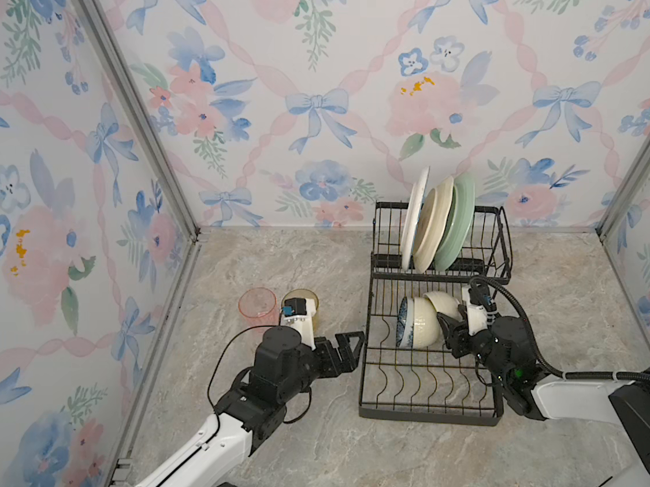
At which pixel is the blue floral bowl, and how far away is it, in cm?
(404, 330), 90.6 cm
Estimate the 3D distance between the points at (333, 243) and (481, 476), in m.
0.686
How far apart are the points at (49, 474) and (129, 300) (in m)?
0.366
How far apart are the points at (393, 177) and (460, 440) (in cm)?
66.0
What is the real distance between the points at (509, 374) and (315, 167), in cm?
69.9
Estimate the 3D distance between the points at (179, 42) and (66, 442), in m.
0.786
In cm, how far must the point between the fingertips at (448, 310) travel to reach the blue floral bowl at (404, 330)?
10.3
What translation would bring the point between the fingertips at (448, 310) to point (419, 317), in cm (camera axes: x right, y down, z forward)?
-6.2, 1.4, -1.2
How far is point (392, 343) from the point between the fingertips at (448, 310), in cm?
16.1
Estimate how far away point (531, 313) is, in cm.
105.6
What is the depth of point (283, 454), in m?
0.842
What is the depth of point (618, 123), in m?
1.018
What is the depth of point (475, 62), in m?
0.917
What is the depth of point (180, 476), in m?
0.485
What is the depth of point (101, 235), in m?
0.858
